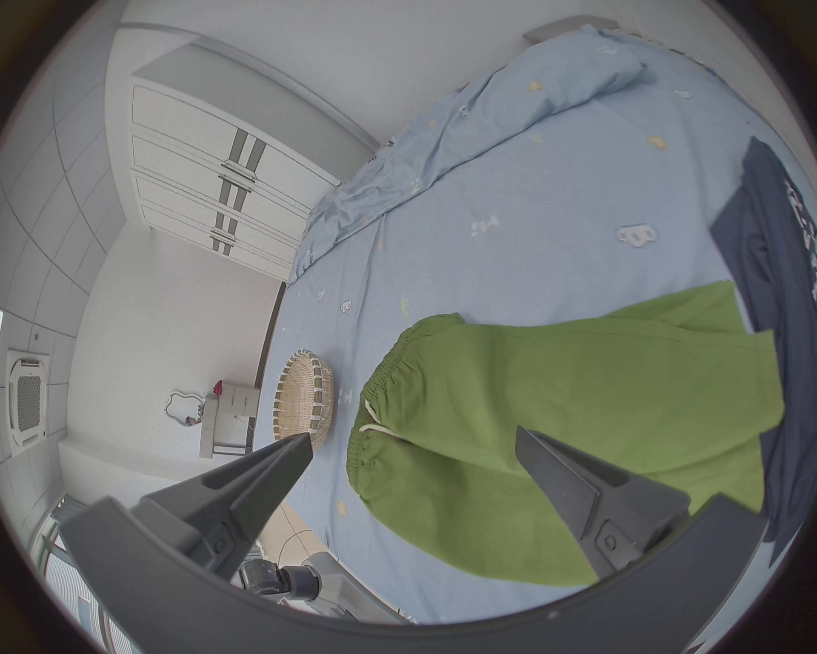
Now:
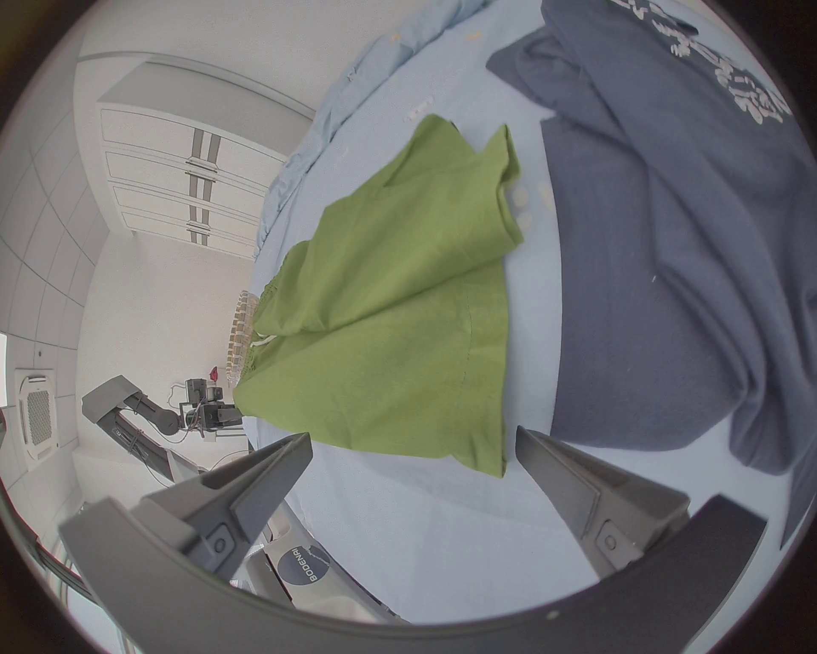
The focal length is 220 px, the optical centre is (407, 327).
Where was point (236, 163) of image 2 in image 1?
[278, 176]
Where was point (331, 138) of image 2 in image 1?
[434, 182]
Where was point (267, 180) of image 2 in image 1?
[310, 200]
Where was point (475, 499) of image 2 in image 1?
out of view
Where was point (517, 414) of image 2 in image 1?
out of view
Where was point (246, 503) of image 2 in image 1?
on the gripper
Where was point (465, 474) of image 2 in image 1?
out of view
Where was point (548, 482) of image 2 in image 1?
on the gripper
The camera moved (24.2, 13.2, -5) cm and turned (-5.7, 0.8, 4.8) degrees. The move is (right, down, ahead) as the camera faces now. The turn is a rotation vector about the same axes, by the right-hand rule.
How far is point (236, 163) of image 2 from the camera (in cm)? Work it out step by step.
Same point in image 1: (278, 176)
Lens distortion: too large to triangulate
Depth ~ 95.6 cm
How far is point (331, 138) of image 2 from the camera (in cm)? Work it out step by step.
Same point in image 1: (434, 182)
Lens distortion: too large to triangulate
Depth ~ 49.0 cm
